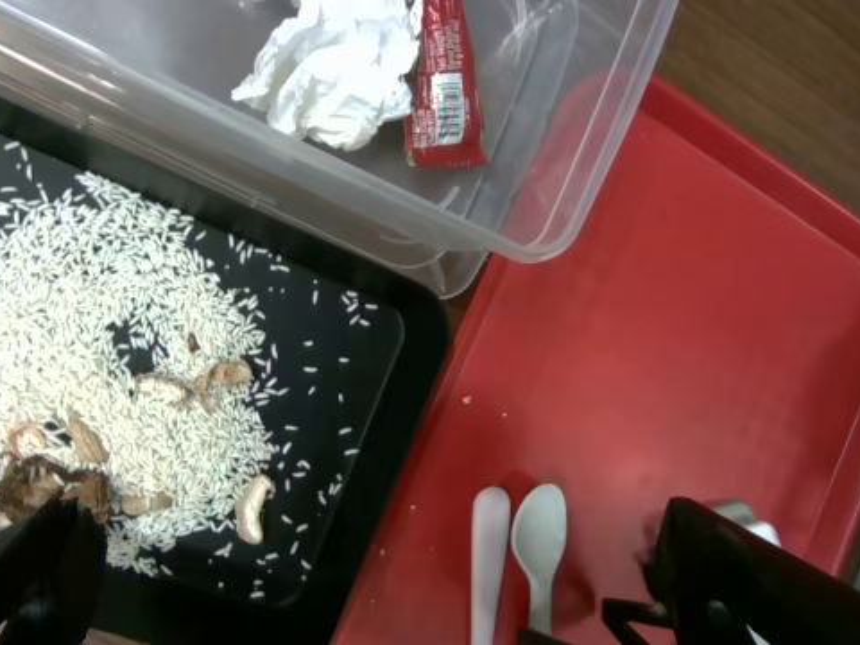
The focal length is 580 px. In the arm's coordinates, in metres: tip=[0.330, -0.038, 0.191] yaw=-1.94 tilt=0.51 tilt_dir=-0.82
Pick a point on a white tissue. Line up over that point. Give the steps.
White tissue: at (326, 83)
Where the gripper would land: (281, 392)
Offset right in the image ≈ 0.016 m
Offset up in the image ≈ 0.142 m
Image right, in the arm's axes = (cos(yaw), sin(yaw)) = (cos(-1.94), sin(-1.94)) = (-0.361, -0.933)
Image up, in the arm's axes = (-sin(yaw), cos(yaw)) = (0.933, -0.361)
Move = offset right * image right + offset up * image up = 0.016 * (-0.361, -0.933) + 0.142 * (0.933, -0.361) = (0.127, -0.066) m
Goal = tip + move = (0.330, -0.038) + (0.127, -0.066) = (0.457, -0.104) m
Distance to move = sqrt(0.127^2 + (-0.066)^2) = 0.143 m
Lined up before moving (within 0.02 m)? 0.143 >= 0.02, so no
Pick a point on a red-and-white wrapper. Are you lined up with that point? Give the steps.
Red-and-white wrapper: at (445, 119)
Where the gripper would land: (281, 392)
Offset right in the image ≈ 0.074 m
Offset up in the image ≈ 0.133 m
Image right, in the arm's axes = (cos(yaw), sin(yaw)) = (cos(-1.94), sin(-1.94)) = (-0.361, -0.933)
Image up, in the arm's axes = (-sin(yaw), cos(yaw)) = (0.933, -0.361)
Move = offset right * image right + offset up * image up = 0.074 * (-0.361, -0.933) + 0.133 * (0.933, -0.361) = (0.097, -0.117) m
Goal = tip + move = (0.330, -0.038) + (0.097, -0.117) = (0.427, -0.155) m
Distance to move = sqrt(0.097^2 + (-0.117)^2) = 0.152 m
Lined up (within 0.02 m)? 0.152 >= 0.02, so no
